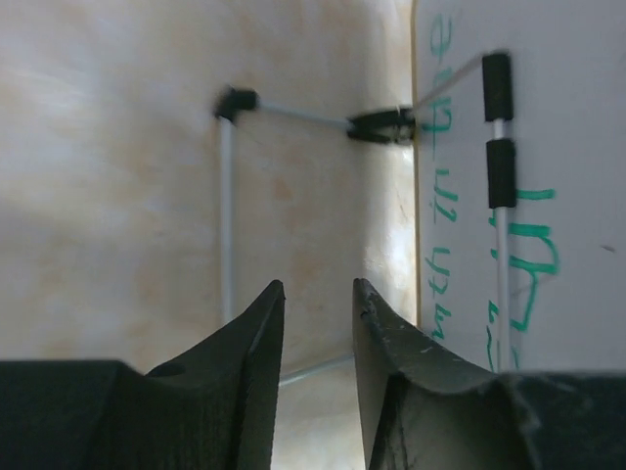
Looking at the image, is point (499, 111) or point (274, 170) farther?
point (274, 170)

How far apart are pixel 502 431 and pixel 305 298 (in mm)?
219

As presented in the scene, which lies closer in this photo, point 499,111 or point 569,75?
point 569,75

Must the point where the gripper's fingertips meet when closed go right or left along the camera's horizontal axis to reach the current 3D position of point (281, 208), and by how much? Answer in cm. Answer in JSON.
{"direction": "left", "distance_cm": 2.0}

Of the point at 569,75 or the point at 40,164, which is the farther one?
the point at 40,164

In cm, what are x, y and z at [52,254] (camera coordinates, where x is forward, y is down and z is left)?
(16.1, 0.7, 9.9)

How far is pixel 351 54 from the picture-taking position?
27.7 centimetres

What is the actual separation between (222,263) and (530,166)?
0.144 m

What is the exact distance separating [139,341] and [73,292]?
0.035 m

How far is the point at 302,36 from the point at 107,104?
0.125 metres

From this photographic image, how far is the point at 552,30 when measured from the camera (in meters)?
0.144

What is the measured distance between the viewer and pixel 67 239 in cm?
16.4

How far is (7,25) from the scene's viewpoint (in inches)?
5.89

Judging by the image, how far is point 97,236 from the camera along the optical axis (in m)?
0.172

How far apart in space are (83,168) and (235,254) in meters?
0.080

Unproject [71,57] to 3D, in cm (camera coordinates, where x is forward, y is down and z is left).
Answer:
(16.4, -6.9, 9.4)

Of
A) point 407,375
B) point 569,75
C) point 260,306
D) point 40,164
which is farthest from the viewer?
point 40,164

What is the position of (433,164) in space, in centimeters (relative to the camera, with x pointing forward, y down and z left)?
(23.8, -4.0, -6.8)

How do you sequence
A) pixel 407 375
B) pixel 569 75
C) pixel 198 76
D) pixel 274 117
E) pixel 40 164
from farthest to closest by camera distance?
pixel 274 117 > pixel 198 76 > pixel 40 164 > pixel 569 75 > pixel 407 375

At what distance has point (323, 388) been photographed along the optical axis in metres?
0.264

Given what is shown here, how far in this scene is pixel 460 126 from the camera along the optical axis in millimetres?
204

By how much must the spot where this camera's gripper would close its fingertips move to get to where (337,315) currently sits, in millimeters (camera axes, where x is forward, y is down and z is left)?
(123, 33, -14)

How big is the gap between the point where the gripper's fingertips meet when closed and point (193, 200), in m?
0.086

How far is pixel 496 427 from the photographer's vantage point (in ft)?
0.120

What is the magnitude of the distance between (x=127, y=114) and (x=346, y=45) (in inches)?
6.15

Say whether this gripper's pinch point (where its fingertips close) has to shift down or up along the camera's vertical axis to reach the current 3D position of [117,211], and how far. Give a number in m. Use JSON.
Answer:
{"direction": "up", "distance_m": 0.029}

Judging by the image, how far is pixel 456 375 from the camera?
0.070 metres
